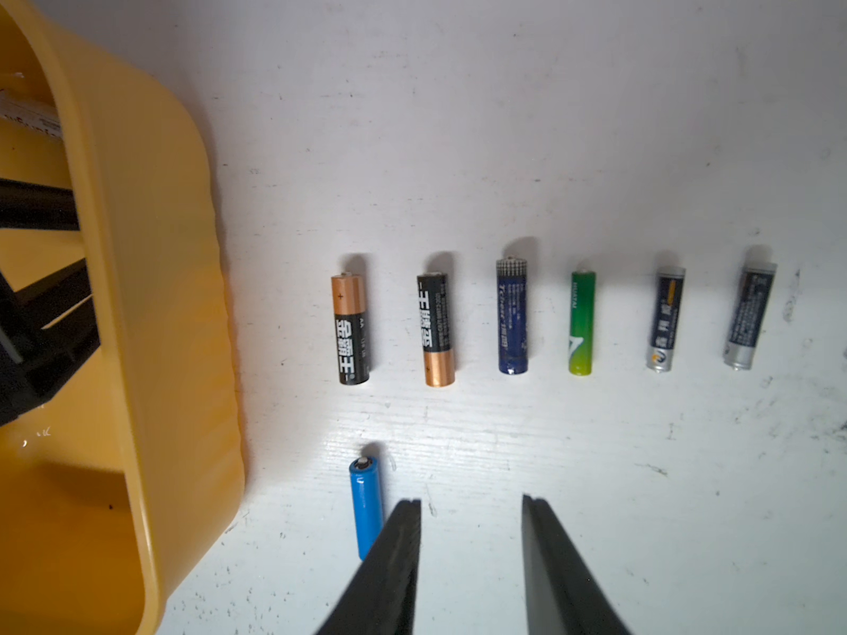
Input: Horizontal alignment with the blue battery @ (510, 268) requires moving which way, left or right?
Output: Right.
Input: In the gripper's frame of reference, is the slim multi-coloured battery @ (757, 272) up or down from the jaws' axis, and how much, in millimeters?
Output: Up 38 mm.
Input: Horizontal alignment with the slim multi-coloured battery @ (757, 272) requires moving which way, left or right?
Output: Right.
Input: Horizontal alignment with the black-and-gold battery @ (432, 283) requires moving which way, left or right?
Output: Left.
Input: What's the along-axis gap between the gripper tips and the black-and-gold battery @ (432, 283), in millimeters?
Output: 80 mm.
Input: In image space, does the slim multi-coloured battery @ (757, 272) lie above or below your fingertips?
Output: Above.
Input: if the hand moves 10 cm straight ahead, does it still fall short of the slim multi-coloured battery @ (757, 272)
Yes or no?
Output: No.
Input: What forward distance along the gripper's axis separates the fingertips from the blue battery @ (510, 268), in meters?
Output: 0.078 m.
